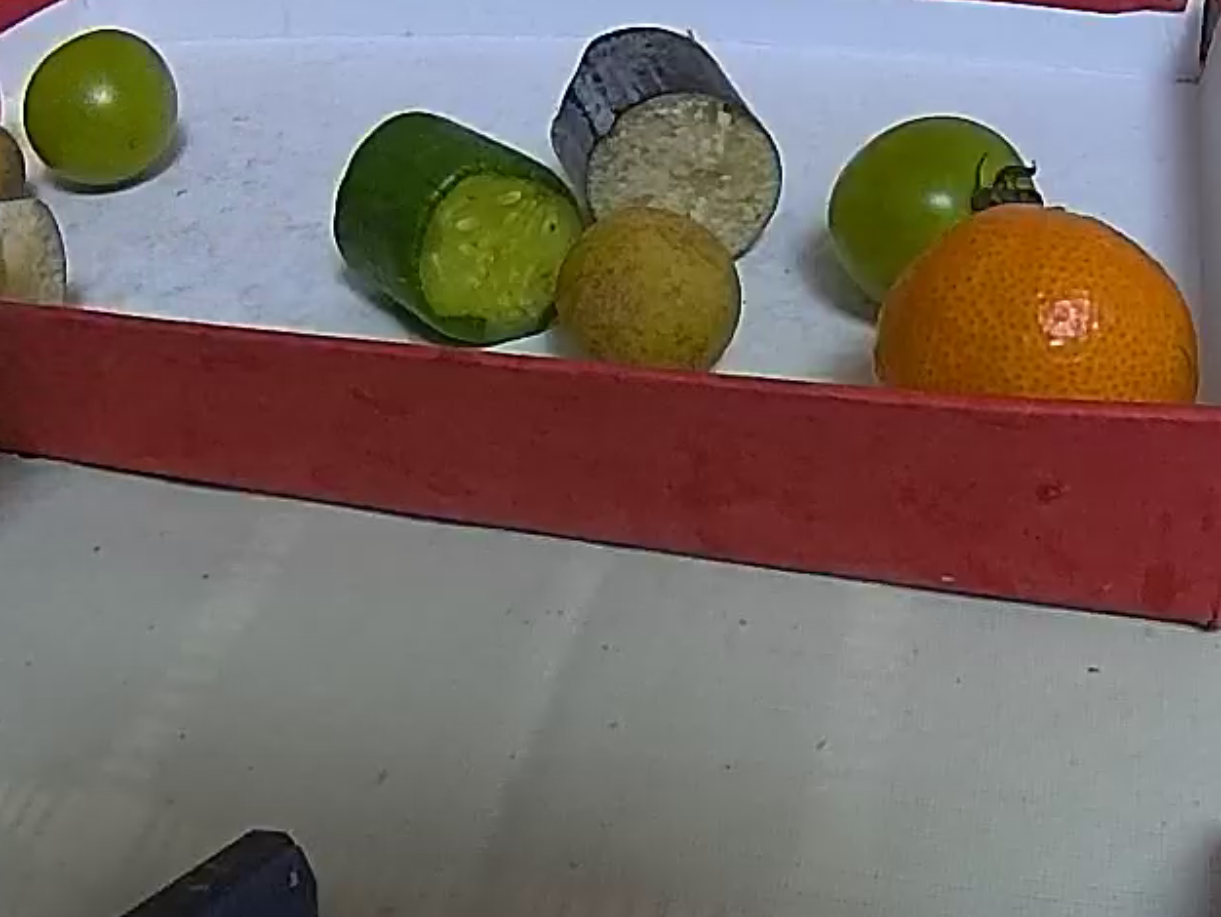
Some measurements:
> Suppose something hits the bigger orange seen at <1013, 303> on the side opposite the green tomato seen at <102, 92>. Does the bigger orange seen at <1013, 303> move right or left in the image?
Left.
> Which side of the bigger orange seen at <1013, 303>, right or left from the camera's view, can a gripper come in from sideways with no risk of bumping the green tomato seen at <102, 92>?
Right.
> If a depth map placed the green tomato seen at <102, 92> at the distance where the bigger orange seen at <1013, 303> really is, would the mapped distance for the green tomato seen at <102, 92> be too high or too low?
Too low.
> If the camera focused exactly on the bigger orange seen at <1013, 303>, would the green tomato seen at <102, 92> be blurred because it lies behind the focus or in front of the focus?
Behind the focus.
